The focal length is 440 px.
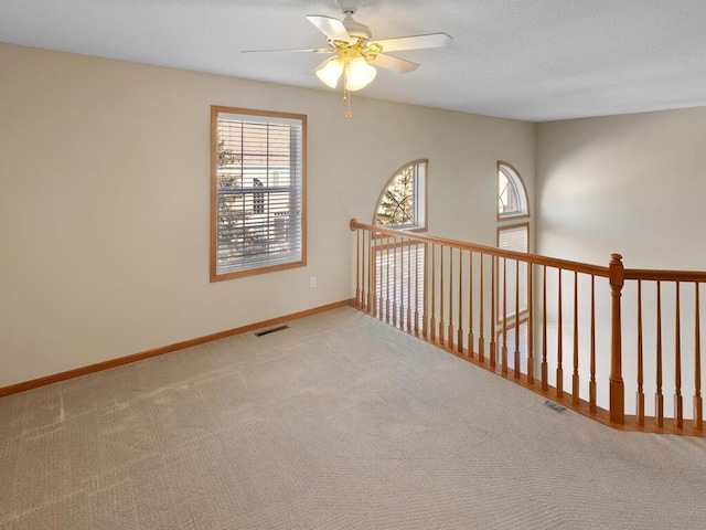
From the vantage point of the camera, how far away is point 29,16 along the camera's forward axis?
2346 millimetres

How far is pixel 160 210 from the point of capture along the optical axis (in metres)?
3.50

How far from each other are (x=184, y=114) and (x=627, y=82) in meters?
3.84

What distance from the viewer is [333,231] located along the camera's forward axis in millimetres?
4668

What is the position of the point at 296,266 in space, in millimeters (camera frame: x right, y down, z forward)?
(-565, 16, 4402)

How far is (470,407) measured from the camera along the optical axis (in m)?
2.78

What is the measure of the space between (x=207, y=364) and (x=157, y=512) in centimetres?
156

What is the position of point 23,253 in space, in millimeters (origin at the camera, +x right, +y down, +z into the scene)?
(-2187, -77, 2941)

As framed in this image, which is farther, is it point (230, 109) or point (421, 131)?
point (421, 131)

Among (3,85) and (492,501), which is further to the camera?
(3,85)

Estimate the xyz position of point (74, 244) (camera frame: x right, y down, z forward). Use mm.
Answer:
(-1970, -144, 3133)

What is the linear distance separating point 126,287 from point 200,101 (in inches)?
63.0

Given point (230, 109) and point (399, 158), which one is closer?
point (230, 109)

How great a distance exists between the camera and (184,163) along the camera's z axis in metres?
3.59

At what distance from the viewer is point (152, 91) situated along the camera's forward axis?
3.36m

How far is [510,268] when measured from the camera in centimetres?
707

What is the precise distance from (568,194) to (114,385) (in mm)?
6410

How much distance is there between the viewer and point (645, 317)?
5.89 metres

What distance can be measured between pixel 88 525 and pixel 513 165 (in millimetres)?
6603

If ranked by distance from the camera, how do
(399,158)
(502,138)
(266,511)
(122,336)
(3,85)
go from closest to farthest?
(266,511) < (3,85) < (122,336) < (399,158) < (502,138)

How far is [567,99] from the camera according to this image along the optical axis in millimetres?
4828

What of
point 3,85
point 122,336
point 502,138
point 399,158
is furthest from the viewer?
point 502,138

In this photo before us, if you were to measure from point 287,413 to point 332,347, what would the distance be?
107 centimetres
